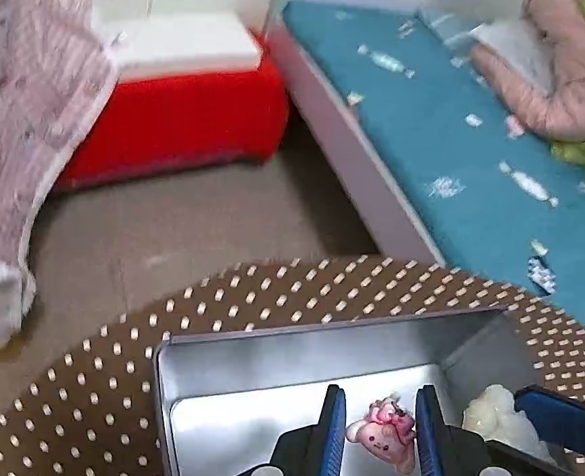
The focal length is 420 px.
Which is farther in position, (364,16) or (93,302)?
(364,16)

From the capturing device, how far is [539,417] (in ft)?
0.361

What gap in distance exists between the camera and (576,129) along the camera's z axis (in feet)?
3.065

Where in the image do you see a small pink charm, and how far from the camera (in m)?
(383, 432), 0.122 m

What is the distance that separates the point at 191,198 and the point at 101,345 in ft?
3.371

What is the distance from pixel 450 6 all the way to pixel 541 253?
3.716 feet

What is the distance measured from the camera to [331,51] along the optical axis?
1.023 metres

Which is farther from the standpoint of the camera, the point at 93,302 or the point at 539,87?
the point at 539,87

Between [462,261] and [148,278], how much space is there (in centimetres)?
73.3

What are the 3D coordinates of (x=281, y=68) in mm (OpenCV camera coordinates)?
(-49, -504, 1173)

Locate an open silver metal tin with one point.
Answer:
[244, 393]

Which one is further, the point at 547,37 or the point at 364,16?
the point at 364,16

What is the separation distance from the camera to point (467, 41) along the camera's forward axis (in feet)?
3.928

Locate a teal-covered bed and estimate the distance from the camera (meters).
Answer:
(514,175), 0.874 meters

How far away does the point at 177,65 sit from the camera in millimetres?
943

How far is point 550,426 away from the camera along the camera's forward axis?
107 mm

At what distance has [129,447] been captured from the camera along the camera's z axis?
6.19 inches

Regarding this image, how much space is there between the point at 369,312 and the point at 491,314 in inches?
3.17

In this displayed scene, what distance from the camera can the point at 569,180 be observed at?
3.109 feet

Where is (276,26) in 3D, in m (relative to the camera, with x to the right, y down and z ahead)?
(-0.077, -0.654, 1.180)
